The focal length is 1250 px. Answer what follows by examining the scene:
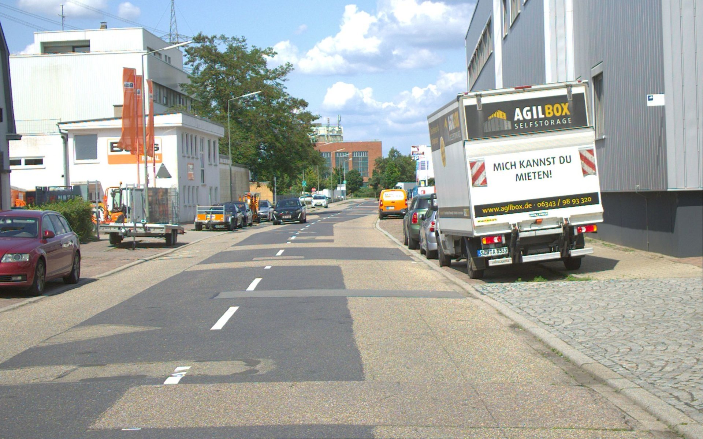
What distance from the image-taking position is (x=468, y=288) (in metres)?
21.0

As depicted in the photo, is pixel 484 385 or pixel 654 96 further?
pixel 654 96

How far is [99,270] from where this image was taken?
1125 inches

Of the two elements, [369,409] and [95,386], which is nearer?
[369,409]

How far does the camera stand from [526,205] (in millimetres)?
21219

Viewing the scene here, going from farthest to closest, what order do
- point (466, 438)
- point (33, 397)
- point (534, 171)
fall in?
point (534, 171) → point (33, 397) → point (466, 438)

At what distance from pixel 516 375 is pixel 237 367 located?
2.46 m

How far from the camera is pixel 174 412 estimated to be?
29.3 feet

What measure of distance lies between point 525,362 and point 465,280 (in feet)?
36.5

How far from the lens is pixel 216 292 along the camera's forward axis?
20.0 metres

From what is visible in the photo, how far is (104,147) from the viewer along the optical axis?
70.7m

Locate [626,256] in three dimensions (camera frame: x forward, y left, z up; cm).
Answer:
(2543, -562, -84)

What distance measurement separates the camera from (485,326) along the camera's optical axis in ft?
48.5

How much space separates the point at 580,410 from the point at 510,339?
4513mm

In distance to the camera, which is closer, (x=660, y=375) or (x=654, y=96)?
(x=660, y=375)

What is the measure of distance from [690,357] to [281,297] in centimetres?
853

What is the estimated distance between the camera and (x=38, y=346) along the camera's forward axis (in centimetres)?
1361

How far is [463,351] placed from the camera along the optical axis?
1245cm

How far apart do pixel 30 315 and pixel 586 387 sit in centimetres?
998

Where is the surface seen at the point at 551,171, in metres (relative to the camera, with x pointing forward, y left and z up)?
(21.24, -3.43, 0.74)

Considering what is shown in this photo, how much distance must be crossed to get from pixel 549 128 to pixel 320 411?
13200mm

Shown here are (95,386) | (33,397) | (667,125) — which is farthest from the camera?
(667,125)

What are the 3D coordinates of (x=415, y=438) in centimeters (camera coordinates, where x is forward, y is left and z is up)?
(780, -41, -138)
